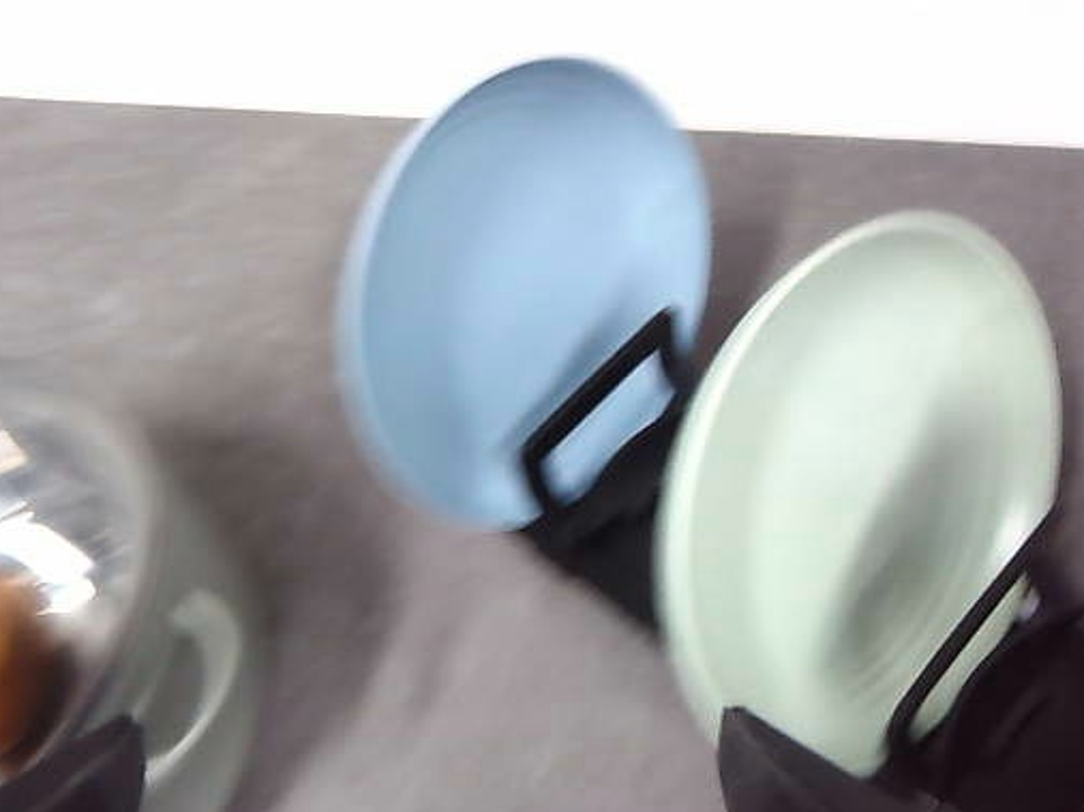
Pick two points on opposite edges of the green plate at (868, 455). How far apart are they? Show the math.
Physical span ≈ 20.1 cm
Edges: (696, 712), (1003, 250)
Span in the image = √((1003 - 696)² + (712 - 250)²) = 555 px
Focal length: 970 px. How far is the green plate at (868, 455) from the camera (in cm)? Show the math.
Depth = focal length × physical span / span in the image = 970 × 20.1 / 555 = 35.1 cm
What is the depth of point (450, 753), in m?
0.434
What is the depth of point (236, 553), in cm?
51.9
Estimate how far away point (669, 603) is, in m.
0.314
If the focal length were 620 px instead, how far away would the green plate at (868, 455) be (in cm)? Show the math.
Depth = focal length × physical span / span in the image = 620 × 20.1 / 555 = 22.5 cm
